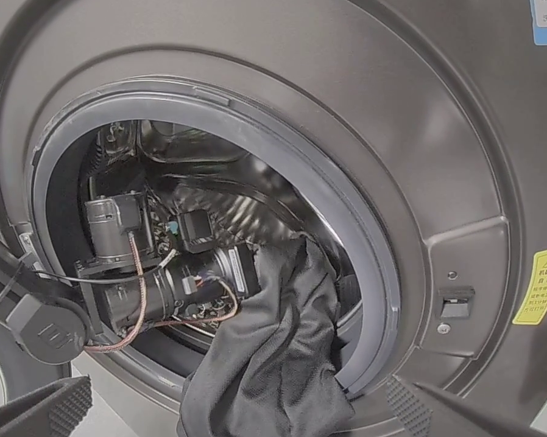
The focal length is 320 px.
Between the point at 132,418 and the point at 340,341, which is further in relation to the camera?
the point at 132,418

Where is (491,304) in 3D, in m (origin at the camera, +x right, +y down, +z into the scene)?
(0.128, 0.049, 0.163)

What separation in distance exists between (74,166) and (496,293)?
1.045ft

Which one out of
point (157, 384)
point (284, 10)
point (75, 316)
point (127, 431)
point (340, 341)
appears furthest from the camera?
point (127, 431)

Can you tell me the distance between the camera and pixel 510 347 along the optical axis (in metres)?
0.17

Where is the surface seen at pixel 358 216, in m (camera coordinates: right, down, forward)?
(0.043, -0.001, 0.159)

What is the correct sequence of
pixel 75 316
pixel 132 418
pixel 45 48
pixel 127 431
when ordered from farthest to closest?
pixel 127 431 > pixel 132 418 > pixel 75 316 > pixel 45 48

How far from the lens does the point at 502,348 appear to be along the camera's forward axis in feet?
0.56

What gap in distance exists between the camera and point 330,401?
0.23 m

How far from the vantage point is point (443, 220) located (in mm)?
151

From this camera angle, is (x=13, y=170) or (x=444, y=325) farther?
(x=13, y=170)

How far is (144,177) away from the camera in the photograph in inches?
20.83

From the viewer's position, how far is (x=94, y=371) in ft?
1.24

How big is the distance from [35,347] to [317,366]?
23.2 cm

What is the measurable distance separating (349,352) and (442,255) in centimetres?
13.2

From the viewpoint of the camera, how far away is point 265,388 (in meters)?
0.25

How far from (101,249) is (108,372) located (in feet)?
0.74

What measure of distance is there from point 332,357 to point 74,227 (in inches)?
10.97

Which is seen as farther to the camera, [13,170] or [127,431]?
[127,431]

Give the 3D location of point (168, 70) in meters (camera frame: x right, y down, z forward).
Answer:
(-0.053, -0.078, 0.150)

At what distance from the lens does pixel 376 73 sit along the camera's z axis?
12.5cm

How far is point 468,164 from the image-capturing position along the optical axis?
0.13 metres

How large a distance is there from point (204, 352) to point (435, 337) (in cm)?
26.7
